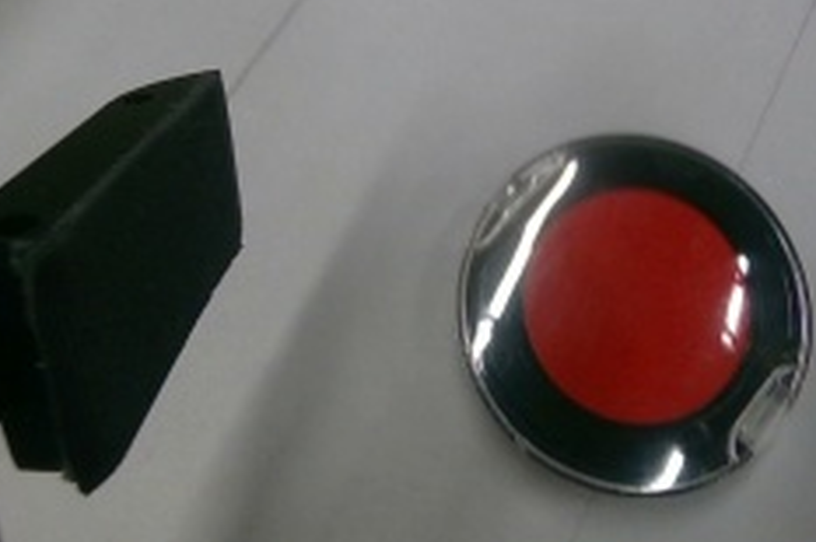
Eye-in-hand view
(1) Across, is the round disc seen at (635, 312) bigger than 4 centimetres? Answer in JSON.
Solution: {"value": true}
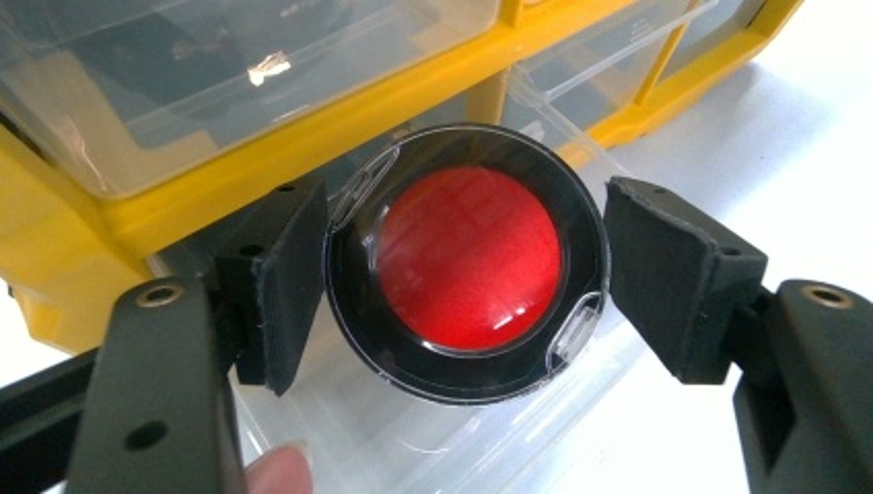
(2) Across, is the red disc seen at (468, 258) bigger than 1.6 centimetres? Answer in JSON.
Solution: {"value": true}
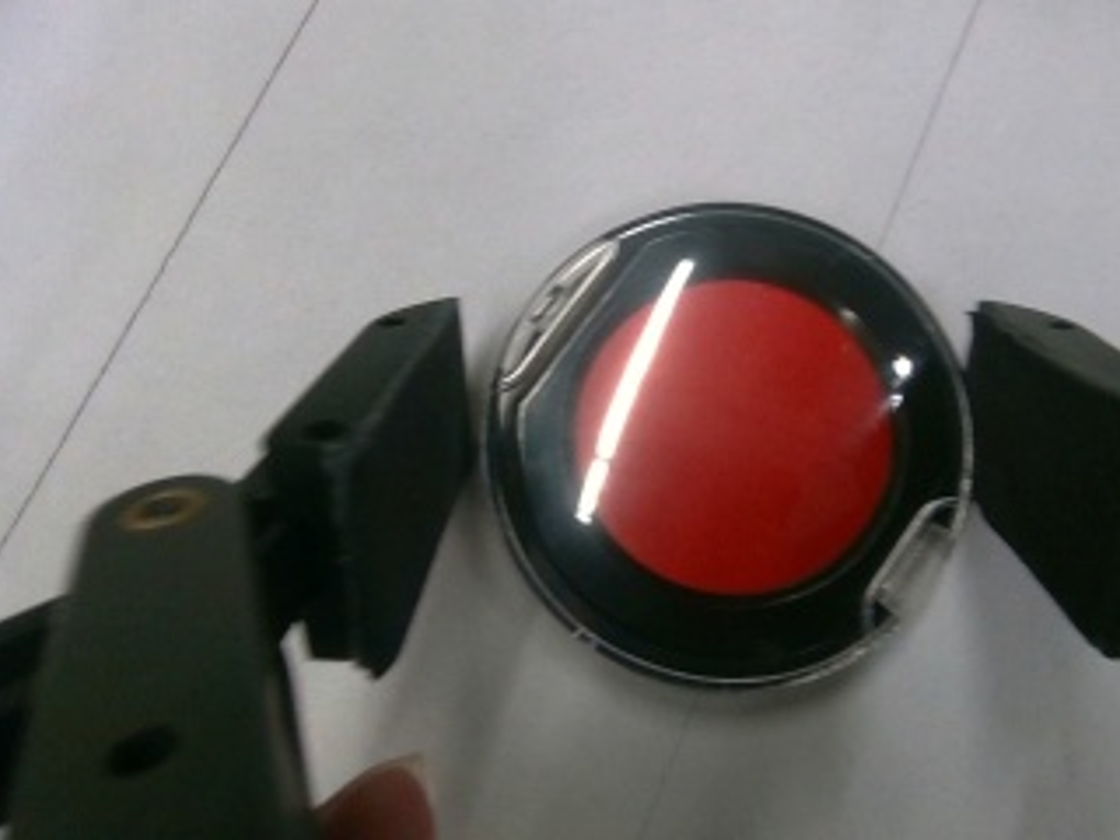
(3) Across, is the round red disc seen at (729, 435) bigger than 6 centimetres? Answer in JSON.
Solution: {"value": false}
